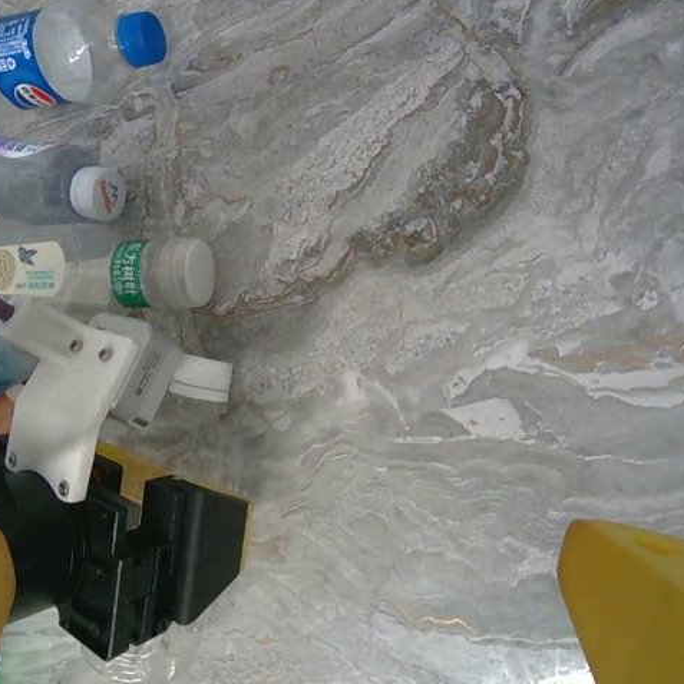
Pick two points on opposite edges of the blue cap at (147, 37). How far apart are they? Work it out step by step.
Real size ~ 3.1 cm
Edge pixels: (117, 44), (164, 34)
Size in pixels = sqrt((164 - 117)**2 + (44 - 34)**2) = 48 px
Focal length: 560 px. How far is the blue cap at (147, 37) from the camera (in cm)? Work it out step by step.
Distance from the camera = focal length * real size / size in pixels = 560 * 3.1 / 48 = 36.2 cm
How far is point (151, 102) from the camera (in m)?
0.377
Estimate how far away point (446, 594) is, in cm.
26.9
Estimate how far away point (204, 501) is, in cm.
23.0
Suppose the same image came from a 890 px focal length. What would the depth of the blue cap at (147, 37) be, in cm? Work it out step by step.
Distance from the camera = focal length * real size / size in pixels = 890 * 3.1 / 48 = 57.5 cm
